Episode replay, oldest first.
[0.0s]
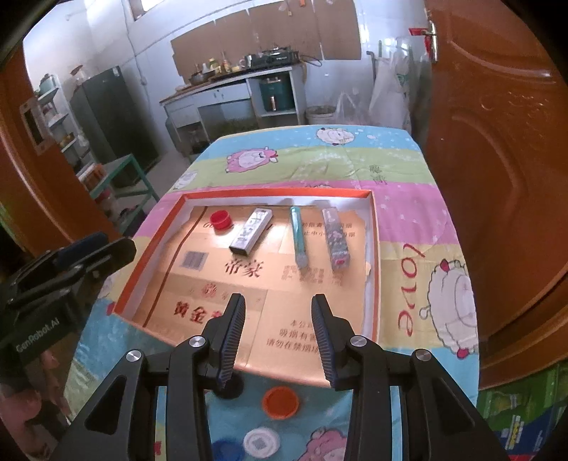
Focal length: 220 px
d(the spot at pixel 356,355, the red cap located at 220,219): 29 cm
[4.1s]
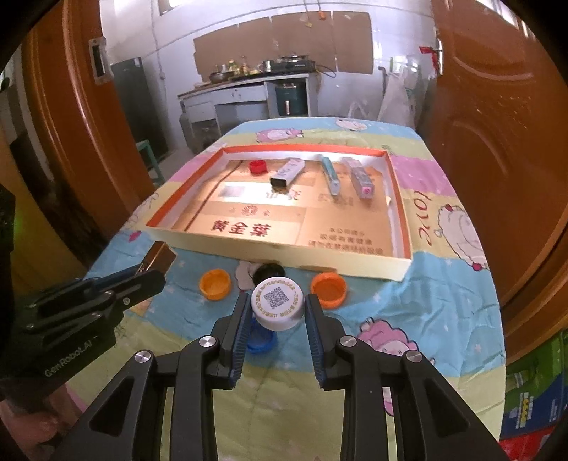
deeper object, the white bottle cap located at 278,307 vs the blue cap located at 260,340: the blue cap
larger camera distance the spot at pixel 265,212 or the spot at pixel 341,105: the spot at pixel 341,105
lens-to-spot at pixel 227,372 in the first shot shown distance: 7 cm
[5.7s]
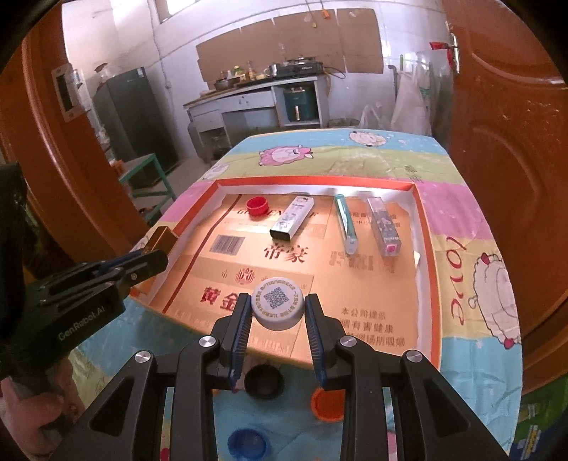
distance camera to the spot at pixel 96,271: 13 cm
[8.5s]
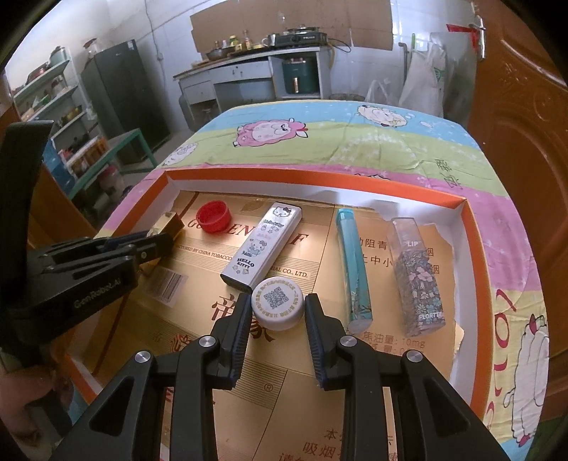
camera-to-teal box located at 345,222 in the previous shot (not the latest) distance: 22 cm
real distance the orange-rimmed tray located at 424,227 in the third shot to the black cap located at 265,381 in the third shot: 21 cm
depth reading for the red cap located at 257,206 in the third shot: 31 cm
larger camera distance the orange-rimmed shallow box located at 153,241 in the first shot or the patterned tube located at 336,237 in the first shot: the orange-rimmed shallow box
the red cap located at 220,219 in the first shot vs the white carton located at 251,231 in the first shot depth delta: 4 cm
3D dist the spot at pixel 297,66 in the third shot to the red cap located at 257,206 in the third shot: 144 cm
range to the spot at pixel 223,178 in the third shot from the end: 35 cm
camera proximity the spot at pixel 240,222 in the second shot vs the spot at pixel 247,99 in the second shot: the spot at pixel 240,222 in the second shot
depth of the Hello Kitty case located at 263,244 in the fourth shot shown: 15 cm
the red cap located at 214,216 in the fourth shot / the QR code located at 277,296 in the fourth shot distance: 11 cm
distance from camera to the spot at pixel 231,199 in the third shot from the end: 30 cm
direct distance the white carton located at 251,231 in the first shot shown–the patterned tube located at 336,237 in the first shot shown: 11 cm
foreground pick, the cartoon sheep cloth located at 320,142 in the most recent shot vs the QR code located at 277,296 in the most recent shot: the QR code
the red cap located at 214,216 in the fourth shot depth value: 19 cm
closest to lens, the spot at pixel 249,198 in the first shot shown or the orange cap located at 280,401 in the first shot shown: the orange cap located at 280,401 in the first shot shown
